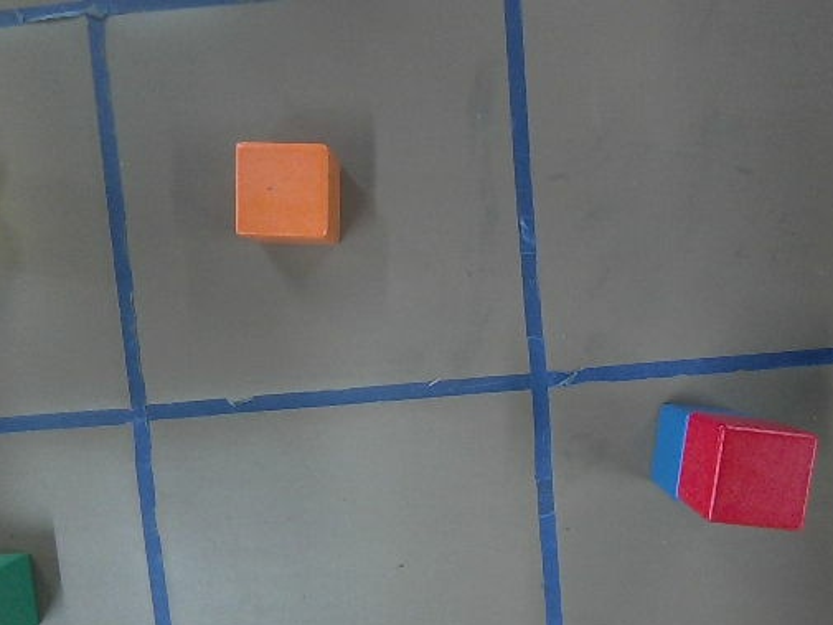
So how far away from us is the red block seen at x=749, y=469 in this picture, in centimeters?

around 37.2 centimeters

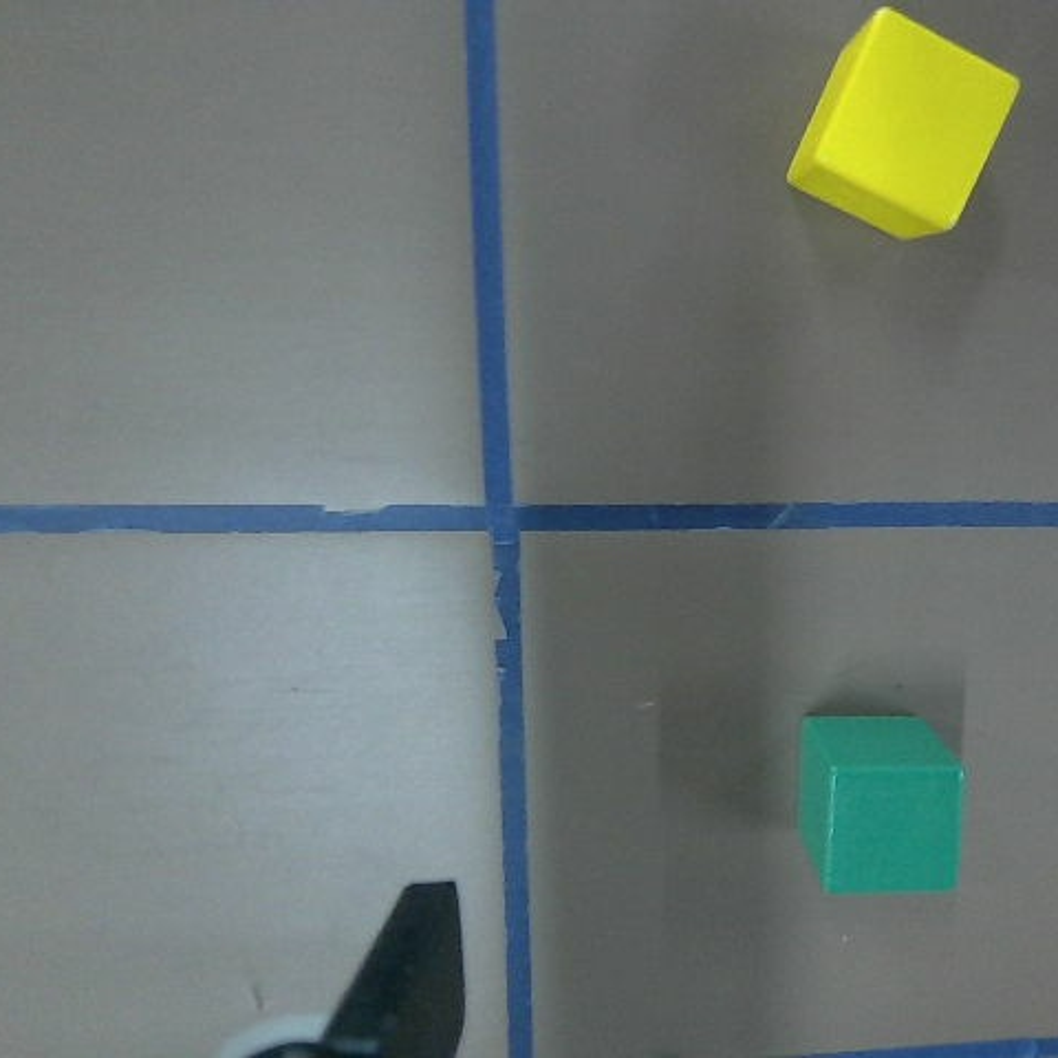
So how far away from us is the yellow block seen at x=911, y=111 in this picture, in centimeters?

around 31.0 centimeters

